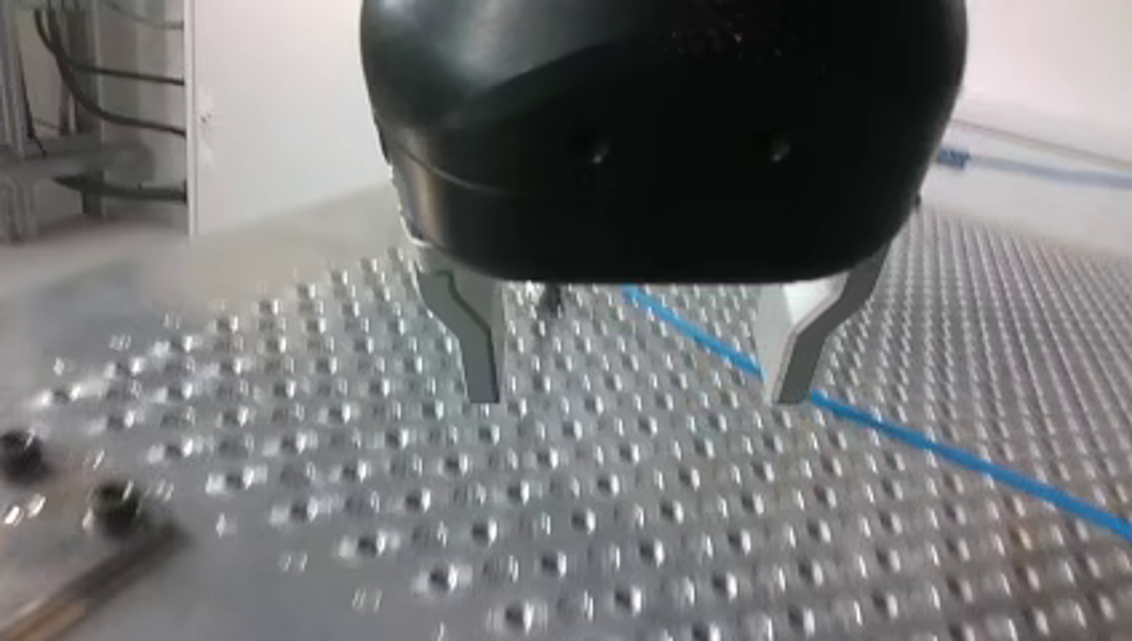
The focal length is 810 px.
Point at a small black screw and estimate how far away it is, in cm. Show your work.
Location: (116, 498)
Edge pixels: (114, 482), (114, 535)
Span in pixels = 535 - 482 = 53 px
Actual span ≈ 1.2 cm
Depth = focal length * actual span / span in pixels = 810 * 1.2 / 53 = 18.3 cm
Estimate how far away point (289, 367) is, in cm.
26.0
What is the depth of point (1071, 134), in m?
1.112
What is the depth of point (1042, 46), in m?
1.223
